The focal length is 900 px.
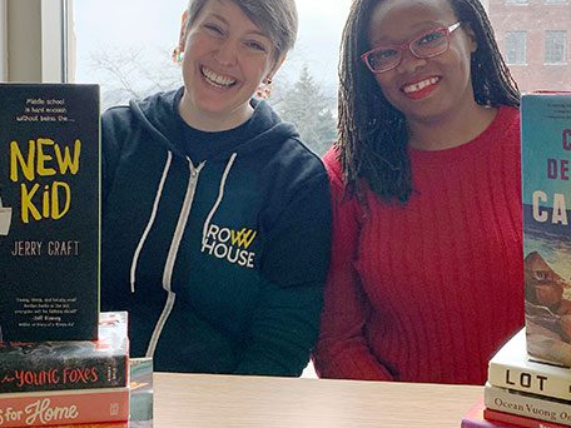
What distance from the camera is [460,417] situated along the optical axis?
126 cm

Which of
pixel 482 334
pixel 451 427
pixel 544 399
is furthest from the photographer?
pixel 482 334

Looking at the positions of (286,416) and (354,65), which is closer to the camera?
(286,416)

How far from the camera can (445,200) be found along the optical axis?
1798mm

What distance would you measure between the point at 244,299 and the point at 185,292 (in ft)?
0.39

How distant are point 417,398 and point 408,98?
71 centimetres

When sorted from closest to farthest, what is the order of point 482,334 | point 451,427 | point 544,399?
point 544,399, point 451,427, point 482,334

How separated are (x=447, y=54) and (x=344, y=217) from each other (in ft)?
1.28

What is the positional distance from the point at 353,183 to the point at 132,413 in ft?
2.64

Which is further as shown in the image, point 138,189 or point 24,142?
point 138,189

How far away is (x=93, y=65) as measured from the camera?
6.91 feet

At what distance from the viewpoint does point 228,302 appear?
1.82 m

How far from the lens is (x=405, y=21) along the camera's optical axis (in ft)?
5.89

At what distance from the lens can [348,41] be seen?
186 cm

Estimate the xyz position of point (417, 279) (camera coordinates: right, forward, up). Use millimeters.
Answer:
(265, 1793, -132)

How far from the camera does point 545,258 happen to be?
3.26ft

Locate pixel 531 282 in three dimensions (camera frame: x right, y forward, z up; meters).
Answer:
(0.28, 1.00, -0.08)

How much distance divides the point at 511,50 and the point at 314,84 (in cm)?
44

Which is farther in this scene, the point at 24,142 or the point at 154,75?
the point at 154,75

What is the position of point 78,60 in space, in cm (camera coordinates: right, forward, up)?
(-48, 211, 36)

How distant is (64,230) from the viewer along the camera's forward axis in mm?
1050

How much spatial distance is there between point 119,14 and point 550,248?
138 cm

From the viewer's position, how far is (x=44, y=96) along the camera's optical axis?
104 cm
